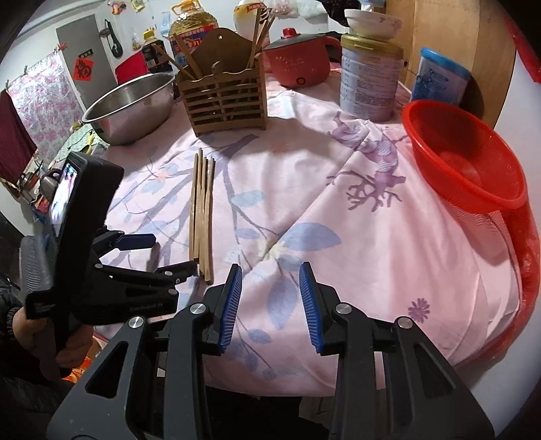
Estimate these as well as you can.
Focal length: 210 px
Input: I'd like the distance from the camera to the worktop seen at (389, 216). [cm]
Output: 22.5cm
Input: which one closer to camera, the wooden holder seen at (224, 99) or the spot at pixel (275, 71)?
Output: the wooden holder seen at (224, 99)
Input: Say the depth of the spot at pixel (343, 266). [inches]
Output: 7.9in
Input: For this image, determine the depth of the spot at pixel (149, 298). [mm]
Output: 122mm
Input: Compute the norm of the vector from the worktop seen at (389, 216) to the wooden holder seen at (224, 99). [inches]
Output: 12.2in
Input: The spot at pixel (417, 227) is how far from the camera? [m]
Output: 0.205m
